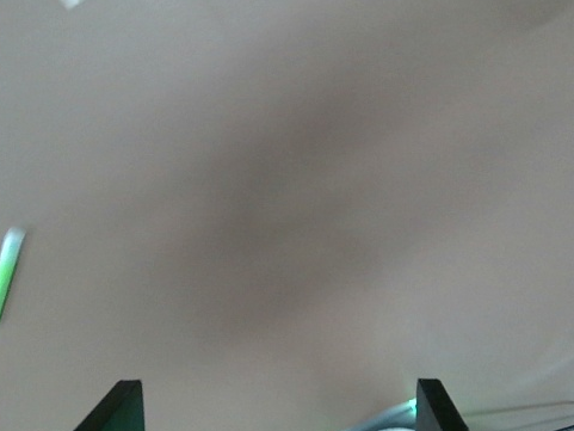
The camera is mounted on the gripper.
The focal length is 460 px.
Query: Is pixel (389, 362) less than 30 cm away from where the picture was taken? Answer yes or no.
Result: no
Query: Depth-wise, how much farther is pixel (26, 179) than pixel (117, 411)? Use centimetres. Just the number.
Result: 33.3
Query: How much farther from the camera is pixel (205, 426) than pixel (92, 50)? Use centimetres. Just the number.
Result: 21.1
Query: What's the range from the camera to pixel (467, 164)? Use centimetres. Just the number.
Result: 51.0
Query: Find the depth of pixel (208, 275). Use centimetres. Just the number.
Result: 53.3
